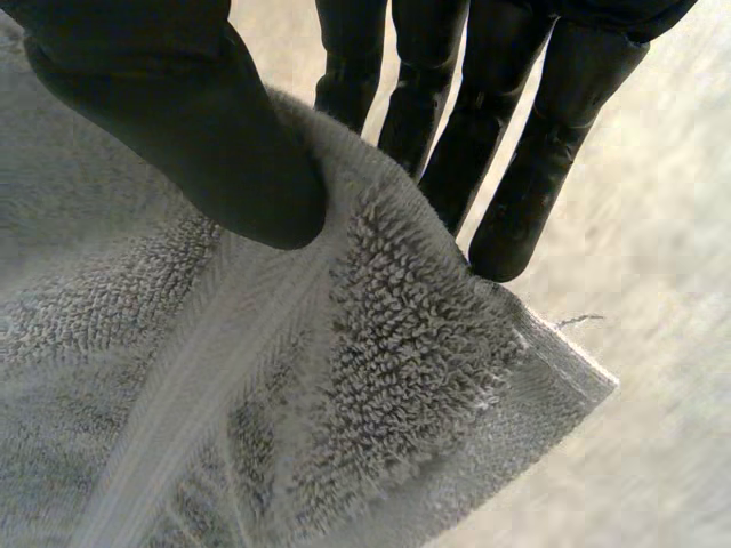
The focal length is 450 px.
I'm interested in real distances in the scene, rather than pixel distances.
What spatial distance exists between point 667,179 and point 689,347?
0.727 ft

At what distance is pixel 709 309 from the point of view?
22.08 inches

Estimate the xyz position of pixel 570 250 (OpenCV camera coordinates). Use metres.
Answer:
(0.286, -0.027, 0.613)

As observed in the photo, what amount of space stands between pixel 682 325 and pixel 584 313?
0.380 ft

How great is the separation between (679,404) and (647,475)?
0.10 m

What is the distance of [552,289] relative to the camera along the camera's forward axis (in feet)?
2.02

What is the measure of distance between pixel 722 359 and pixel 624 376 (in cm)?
11.4

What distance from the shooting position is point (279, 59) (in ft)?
2.48

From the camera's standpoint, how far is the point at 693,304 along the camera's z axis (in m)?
0.57

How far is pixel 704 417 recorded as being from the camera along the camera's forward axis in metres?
0.55

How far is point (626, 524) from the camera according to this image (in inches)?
22.26

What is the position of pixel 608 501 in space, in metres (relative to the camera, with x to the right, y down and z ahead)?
(0.317, 0.298, 0.573)

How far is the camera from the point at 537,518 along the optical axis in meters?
0.59

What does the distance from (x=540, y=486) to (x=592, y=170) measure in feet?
1.42

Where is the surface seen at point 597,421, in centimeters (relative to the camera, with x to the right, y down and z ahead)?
(30.9, 19.8, 58.3)

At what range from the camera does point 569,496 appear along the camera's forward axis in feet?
1.92

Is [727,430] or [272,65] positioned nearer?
[727,430]

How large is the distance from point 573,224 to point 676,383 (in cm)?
23.8

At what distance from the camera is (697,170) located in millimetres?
587
